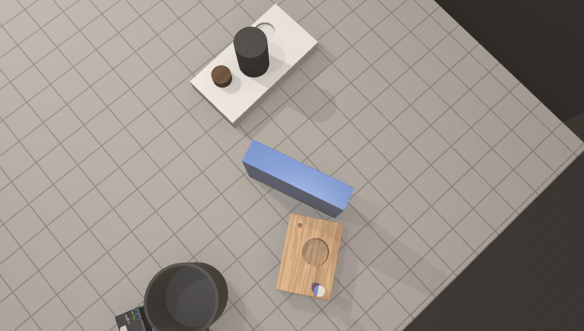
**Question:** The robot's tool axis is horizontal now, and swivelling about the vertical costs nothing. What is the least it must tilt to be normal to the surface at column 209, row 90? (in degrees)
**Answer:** 90

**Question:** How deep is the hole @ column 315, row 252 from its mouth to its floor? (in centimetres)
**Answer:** 1.5

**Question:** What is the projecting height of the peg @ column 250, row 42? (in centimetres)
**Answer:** 5.6

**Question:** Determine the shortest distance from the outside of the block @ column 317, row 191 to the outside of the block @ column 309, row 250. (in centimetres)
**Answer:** 0.6

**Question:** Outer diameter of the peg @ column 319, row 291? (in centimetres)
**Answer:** 1.1

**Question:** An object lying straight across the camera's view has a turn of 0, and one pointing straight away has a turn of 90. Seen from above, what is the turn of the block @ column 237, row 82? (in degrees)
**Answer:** 46

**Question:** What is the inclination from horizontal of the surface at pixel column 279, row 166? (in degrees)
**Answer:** 0

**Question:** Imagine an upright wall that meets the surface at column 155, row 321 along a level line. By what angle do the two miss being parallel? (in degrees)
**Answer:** 0

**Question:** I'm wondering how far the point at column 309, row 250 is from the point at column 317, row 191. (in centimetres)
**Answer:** 10.4

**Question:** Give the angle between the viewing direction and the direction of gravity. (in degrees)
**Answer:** 12

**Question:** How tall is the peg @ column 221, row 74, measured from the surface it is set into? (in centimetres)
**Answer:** 1.3

